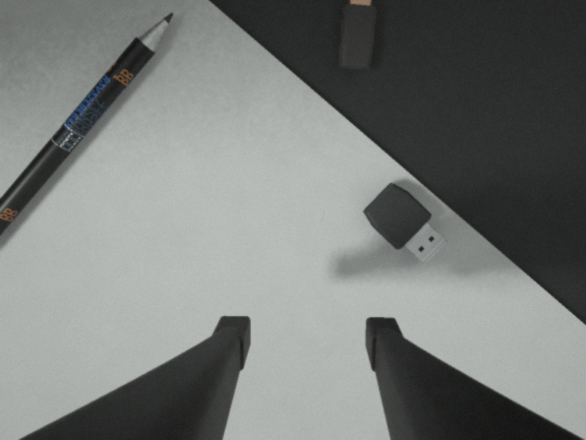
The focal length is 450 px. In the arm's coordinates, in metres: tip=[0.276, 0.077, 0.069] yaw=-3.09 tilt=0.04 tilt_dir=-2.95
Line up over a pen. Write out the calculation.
Pen: at (80, 122)
Spot straight below the gripper: (304, 286)
Gap right in the image ≈ -0.078 m
Gap up in the image ≈ 0.061 m
Image right, in the arm's axes = (cos(yaw), sin(yaw)) = (cos(-3.09), sin(-3.09)) = (-0.999, -0.052)
Image up, in the arm's axes = (-sin(yaw), cos(yaw)) = (0.052, -0.999)
Move = gap right × image right + gap up × image up = -0.078 × (-0.999, -0.052) + 0.061 × (0.052, -0.999) = (0.081, -0.057) m
Goal = tip + move = (0.276, 0.077) + (0.081, -0.057) = (0.357, 0.020) m
Distance to move = √(0.081² + (-0.057)²) = 0.099 m
Lined up before moving (within 0.02 m)? 0.099 ≥ 0.02, so no
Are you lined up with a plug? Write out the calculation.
Plug: at (404, 222)
Spot straight below the gripper: (304, 286)
Gap right in the image ≈ 0.036 m
Gap up in the image ≈ 0.027 m
Image right, in the arm's axes = (cos(yaw), sin(yaw)) = (cos(-3.09), sin(-3.09)) = (-0.999, -0.052)
Image up, in the arm's axes = (-sin(yaw), cos(yaw)) = (0.052, -0.999)
Move = gap right × image right + gap up × image up = 0.036 × (-0.999, -0.052) + 0.027 × (0.052, -0.999) = (-0.035, -0.029) m
Goal = tip + move = (0.276, 0.077) + (-0.035, -0.029) = (0.241, 0.048) m
Distance to move = √((-0.035)² + (-0.029)²) = 0.045 m
Lined up (within 0.02 m)? 0.045 ≥ 0.02, so no
